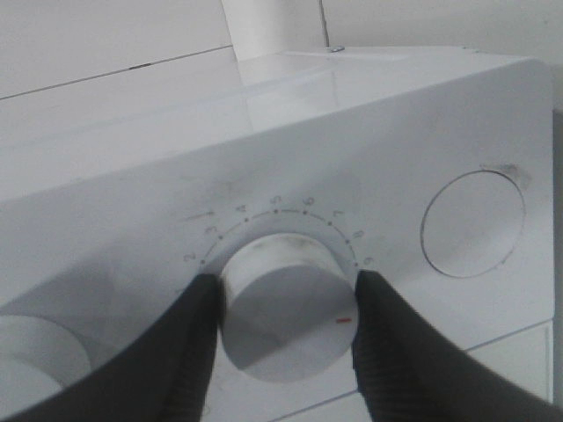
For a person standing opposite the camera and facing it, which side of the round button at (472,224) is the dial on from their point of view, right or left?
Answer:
right
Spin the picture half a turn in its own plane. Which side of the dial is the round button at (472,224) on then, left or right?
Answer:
left
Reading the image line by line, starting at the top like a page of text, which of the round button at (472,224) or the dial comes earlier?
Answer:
the round button
